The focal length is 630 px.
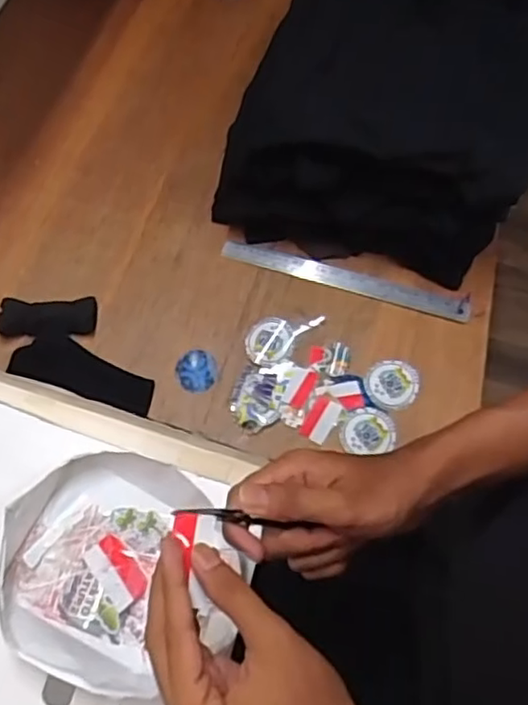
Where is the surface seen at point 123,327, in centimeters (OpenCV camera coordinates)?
(-18.2, -3.4, 79.8)

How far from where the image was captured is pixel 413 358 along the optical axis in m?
0.819

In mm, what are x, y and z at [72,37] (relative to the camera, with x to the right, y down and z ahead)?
(-334, -547, 1000)

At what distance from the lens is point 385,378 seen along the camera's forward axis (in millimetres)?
786

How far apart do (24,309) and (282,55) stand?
0.577 m

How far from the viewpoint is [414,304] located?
82.9cm

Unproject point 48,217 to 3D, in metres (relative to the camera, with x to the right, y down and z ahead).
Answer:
(-0.307, -0.192, 0.852)

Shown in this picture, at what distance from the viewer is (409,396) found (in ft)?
2.560

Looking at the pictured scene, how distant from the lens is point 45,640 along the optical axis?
1.646 feet

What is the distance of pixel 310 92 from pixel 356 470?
76.2 centimetres

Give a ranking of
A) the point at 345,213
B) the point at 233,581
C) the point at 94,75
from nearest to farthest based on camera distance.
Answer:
the point at 233,581 < the point at 345,213 < the point at 94,75

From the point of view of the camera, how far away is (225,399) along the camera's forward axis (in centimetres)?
79.1

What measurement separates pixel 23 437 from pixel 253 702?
1.106 ft

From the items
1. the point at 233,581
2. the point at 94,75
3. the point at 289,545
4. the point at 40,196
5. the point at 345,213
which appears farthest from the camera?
the point at 94,75

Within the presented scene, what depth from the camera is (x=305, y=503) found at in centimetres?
40.8

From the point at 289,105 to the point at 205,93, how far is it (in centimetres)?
14.6

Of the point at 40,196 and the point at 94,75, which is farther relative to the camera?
the point at 94,75

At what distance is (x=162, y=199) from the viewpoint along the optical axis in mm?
884

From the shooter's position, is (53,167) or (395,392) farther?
(53,167)

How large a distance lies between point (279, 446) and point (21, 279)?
1.304 feet

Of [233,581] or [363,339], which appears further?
[363,339]

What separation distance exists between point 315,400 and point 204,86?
1.931 feet

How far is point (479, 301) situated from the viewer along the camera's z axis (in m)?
0.836
